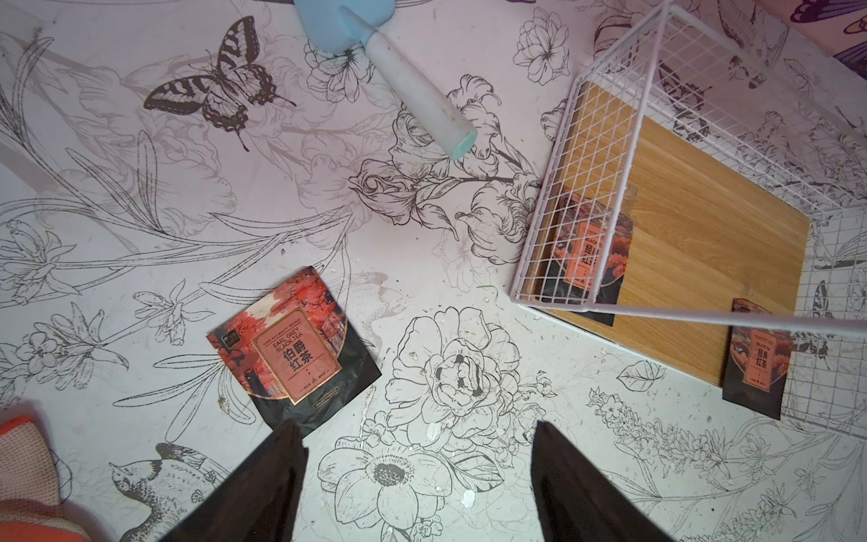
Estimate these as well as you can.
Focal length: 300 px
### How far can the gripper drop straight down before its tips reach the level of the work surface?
5.1in

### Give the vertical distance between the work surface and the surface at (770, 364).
0.7in

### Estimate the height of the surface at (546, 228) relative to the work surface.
0.6in

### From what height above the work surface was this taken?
8.9in

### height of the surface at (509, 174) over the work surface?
0.0in

